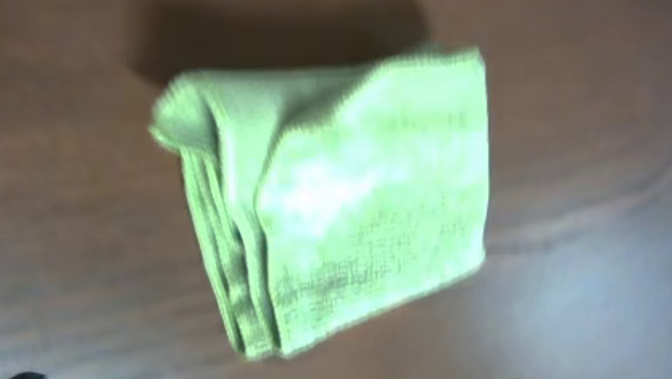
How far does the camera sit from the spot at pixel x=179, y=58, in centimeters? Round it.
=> Somewhere near 22 cm.
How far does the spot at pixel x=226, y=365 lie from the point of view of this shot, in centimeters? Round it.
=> I'd say 24 cm.
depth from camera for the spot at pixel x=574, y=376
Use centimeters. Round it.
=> Close to 40 cm.
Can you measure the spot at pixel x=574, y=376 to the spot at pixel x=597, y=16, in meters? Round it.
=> roughly 0.25 m
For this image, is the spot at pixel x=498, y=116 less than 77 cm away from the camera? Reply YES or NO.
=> YES
